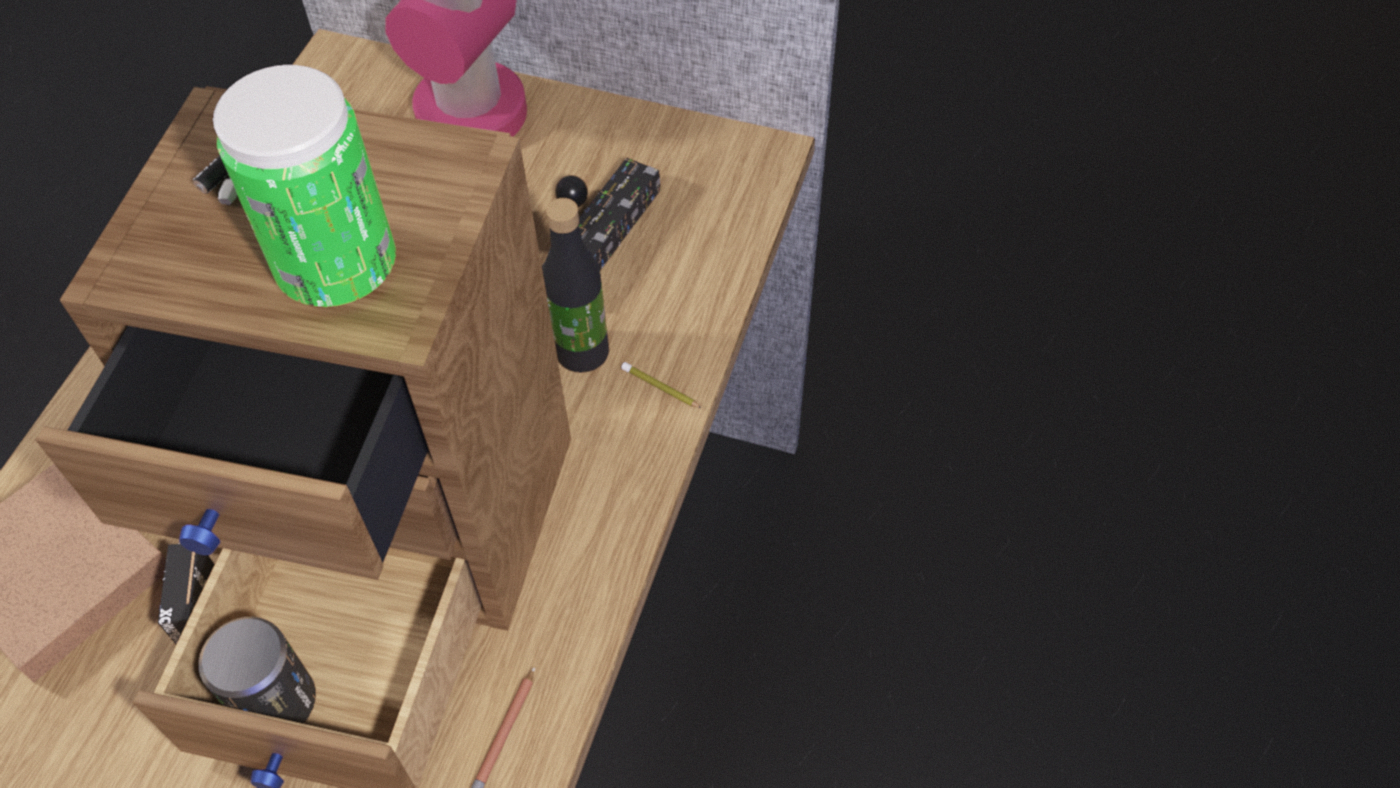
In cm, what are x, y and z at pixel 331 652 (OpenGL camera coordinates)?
(-34.8, -24.4, -124.2)

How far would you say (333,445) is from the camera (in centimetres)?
103.8

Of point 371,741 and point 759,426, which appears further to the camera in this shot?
point 759,426

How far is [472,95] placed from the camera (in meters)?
1.595

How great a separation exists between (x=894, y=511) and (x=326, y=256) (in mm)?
1456

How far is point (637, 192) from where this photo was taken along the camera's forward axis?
1546 mm

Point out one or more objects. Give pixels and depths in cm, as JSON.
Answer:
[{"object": "plug", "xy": [227, 192], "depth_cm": 99.2}, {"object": "pen", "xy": [503, 731], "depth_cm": 120.8}]

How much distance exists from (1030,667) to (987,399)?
1.643 feet

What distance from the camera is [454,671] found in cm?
122.0

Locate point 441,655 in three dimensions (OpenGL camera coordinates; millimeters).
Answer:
(-230, -233, -1170)

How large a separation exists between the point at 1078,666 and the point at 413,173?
143.3 cm

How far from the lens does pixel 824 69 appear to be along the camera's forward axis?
5.090ft

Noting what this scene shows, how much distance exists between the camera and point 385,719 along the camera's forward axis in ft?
3.953

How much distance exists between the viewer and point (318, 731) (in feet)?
3.531

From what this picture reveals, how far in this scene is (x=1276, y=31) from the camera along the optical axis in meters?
2.851

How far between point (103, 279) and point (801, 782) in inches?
51.95

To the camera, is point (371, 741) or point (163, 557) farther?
point (163, 557)

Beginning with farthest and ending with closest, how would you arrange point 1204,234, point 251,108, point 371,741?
1. point 1204,234
2. point 371,741
3. point 251,108
